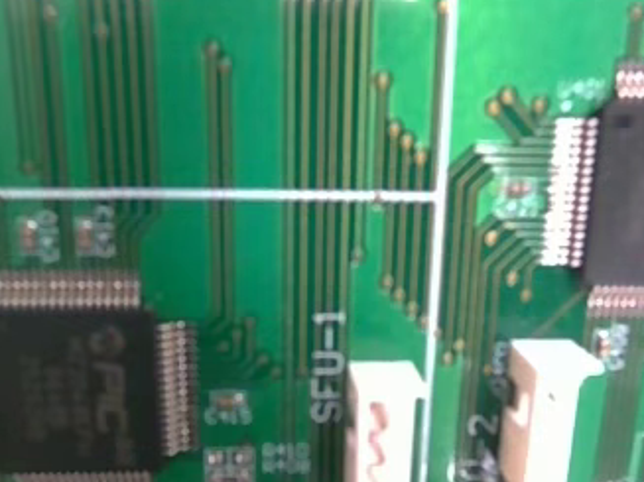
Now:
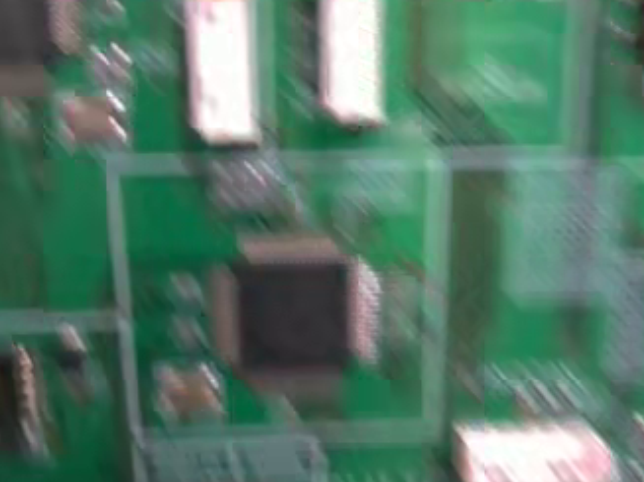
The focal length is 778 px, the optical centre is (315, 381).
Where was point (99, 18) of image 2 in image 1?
[219, 417]
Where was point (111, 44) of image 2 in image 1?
[232, 445]
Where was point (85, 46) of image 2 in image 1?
[200, 448]
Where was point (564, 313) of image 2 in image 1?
out of view
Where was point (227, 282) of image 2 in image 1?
out of view
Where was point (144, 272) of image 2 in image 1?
out of view
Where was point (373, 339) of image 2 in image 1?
out of view
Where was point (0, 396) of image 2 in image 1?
out of view
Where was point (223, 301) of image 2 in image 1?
out of view
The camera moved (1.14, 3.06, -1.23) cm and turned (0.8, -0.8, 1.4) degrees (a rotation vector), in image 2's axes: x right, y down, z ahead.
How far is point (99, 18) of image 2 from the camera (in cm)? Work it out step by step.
Match in image 1: (219, 417)
Lens distortion: small
Without the rotation = (219, 417) rotated by (-0.8, 0.8, -1.4) degrees = (231, 430)
Parallax in y = 430 - 18 = 412 px
Pixels from centre = 430 - 381 = 49 px
Depth = (focal length * move down - pixels from centre * move ahead) / parallax = (778 * 3.06 - 49 * (-1.23)) / 412 = (2380.68 - (-60.27)) / 412 = 2440.95 / 412 = 5.9 cm
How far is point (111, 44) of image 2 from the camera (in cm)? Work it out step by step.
Match in image 1: (232, 445)
Lens distortion: small
Without the rotation = (232, 445) rotated by (-0.8, 0.8, -1.4) degrees = (245, 458)
Parallax in y = 458 - 44 = 414 px
Pixels from centre = 458 - 381 = 77 px
Depth = (focal length * move down - pixels from centre * move ahead) / parallax = (778 * 3.06 - 77 * (-1.23)) / 414 = (2380.68 - (-94.71)) / 414 = 2475.39 / 414 = 6.0 cm
